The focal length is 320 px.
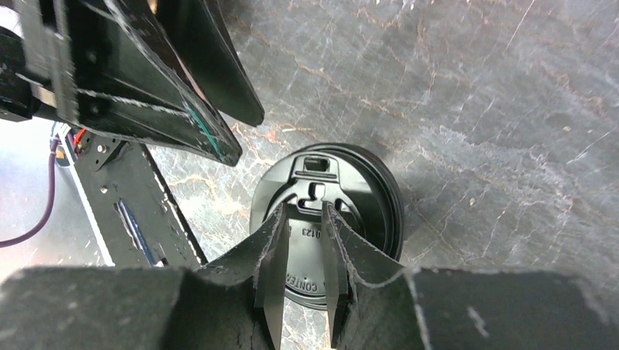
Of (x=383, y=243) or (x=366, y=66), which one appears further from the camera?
(x=366, y=66)

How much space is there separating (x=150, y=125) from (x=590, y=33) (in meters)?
0.279

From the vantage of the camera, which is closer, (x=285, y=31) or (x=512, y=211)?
(x=512, y=211)

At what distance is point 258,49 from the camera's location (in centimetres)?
32.5

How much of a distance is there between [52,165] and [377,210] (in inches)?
20.22

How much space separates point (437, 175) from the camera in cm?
23.6

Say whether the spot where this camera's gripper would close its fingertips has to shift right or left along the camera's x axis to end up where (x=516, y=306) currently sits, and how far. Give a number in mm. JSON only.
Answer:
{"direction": "right", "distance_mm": 23}

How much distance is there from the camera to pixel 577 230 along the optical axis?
19.7cm

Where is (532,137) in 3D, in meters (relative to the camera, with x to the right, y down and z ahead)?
(0.153, -0.026, 0.213)

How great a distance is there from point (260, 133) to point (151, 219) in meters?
0.171

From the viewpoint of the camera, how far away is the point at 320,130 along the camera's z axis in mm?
283

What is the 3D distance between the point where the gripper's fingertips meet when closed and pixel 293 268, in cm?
3.6

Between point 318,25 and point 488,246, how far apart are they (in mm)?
237

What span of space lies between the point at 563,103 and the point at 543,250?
9.8 centimetres

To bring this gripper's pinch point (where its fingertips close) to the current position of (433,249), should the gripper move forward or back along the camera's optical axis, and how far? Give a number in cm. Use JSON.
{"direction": "forward", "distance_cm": 8.2}

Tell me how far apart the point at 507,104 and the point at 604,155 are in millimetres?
64

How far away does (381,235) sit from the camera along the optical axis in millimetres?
147

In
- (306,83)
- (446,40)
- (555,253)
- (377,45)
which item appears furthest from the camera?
(306,83)

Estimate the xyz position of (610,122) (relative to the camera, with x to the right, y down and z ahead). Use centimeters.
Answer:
(18.9, -3.3, 19.6)

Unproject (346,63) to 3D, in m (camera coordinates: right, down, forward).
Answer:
(0.034, -0.100, 0.279)

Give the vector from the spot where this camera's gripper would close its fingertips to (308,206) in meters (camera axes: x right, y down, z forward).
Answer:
(0.002, -0.001, 0.017)

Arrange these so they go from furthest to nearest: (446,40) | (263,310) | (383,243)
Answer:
(446,40), (383,243), (263,310)

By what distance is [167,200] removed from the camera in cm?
35.8

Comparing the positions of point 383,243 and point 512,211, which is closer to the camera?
point 383,243

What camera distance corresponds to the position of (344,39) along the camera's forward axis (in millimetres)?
283

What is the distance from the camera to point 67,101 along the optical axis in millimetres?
145

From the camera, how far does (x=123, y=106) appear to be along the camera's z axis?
0.522 feet
